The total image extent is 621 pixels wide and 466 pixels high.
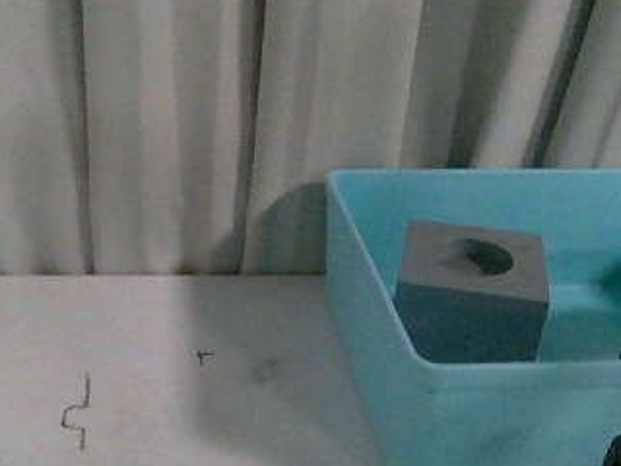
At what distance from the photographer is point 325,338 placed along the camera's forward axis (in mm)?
566

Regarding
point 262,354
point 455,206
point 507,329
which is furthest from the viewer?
point 455,206

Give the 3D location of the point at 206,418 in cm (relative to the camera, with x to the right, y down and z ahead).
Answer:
(-6.5, 11.7, 47.8)

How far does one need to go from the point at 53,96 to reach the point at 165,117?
80mm

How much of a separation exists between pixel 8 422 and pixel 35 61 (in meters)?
0.241

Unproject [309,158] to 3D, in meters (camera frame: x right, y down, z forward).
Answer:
(-0.002, -0.054, 0.579)

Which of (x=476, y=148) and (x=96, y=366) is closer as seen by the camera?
(x=96, y=366)

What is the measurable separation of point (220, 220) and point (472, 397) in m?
0.275

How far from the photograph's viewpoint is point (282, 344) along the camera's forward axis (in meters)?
0.554

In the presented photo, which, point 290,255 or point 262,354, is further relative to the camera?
point 290,255

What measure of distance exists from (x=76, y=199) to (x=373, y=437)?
0.280 metres

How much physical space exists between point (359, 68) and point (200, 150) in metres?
0.126

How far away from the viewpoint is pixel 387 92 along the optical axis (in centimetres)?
56.6

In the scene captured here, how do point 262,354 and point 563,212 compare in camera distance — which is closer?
point 262,354

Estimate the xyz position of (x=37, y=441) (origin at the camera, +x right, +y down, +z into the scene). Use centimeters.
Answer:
(-16.4, 12.6, 44.4)

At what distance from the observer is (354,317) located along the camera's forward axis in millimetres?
519

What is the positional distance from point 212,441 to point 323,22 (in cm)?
27.9

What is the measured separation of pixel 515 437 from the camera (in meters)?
0.414

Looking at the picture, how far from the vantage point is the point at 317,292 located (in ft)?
2.038

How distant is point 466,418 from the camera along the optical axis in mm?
400

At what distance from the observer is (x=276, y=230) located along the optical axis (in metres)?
0.614

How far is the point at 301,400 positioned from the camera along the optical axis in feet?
1.650

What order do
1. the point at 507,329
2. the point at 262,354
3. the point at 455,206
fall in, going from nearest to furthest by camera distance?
1. the point at 507,329
2. the point at 262,354
3. the point at 455,206
